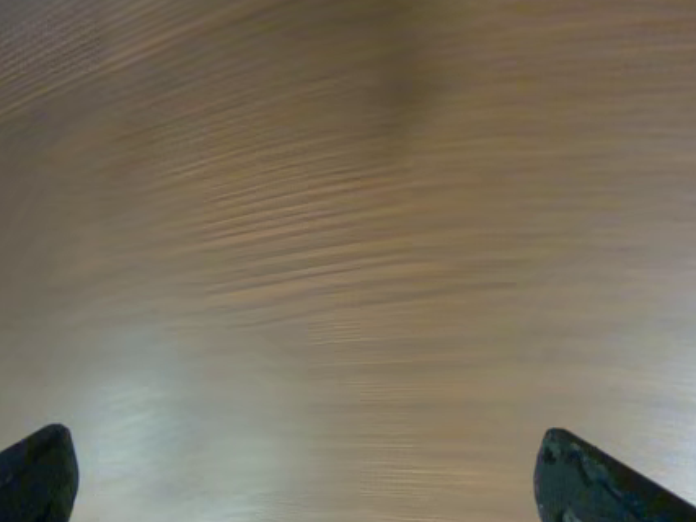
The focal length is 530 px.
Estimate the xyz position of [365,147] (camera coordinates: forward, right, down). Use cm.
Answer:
(17.4, 0.6, -3.7)

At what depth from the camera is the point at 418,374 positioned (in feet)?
0.626

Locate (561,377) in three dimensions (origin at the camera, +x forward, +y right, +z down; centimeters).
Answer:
(17.5, 6.8, 3.7)

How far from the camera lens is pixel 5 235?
0.241 metres

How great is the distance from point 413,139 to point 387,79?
0.020 meters

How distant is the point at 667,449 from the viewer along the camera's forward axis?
17.0cm

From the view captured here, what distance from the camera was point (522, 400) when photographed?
18.1cm

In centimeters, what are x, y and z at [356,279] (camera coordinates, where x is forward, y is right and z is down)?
(18.8, 0.3, 0.7)

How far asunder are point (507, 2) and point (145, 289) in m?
0.171

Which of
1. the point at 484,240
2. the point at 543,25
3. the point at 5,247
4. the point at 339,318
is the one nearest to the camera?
the point at 543,25

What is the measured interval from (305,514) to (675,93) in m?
0.202

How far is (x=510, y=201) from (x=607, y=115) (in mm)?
34

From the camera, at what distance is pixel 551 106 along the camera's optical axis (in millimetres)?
154

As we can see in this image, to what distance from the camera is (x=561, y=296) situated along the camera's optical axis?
0.167 meters

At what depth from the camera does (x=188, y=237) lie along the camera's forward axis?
8.12 inches

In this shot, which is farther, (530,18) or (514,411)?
(514,411)

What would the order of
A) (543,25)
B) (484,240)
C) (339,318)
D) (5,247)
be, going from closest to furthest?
(543,25) < (484,240) < (339,318) < (5,247)

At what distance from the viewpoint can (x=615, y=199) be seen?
0.155m

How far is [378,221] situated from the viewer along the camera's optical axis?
18.0 cm

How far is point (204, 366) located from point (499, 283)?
0.126 metres

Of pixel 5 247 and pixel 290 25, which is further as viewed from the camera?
pixel 5 247

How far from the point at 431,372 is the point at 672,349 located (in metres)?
0.072

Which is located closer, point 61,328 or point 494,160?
point 494,160
